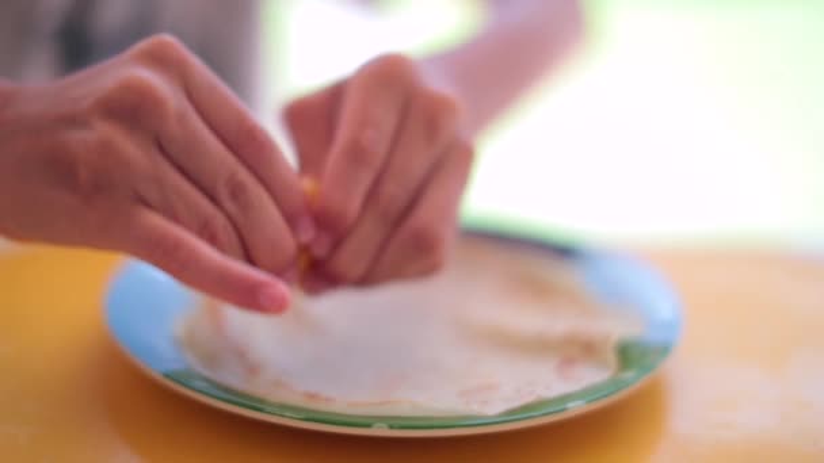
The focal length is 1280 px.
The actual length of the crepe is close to 18.4 centimeters.
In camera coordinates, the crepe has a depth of 52.8 centimeters.
